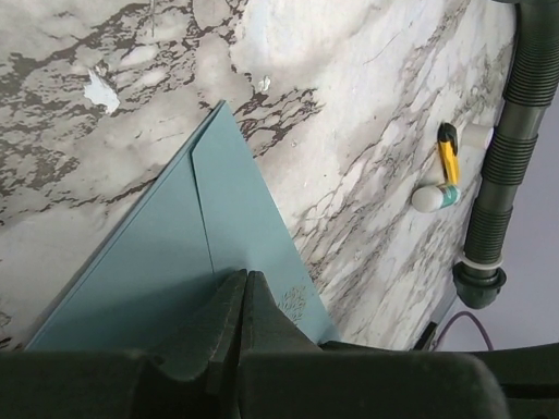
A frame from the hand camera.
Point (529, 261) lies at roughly 29 in from the camera.
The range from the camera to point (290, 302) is 8 in.
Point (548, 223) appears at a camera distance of 27 in.
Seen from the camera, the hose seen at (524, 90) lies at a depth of 18 in.
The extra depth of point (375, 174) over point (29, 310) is 6 in.
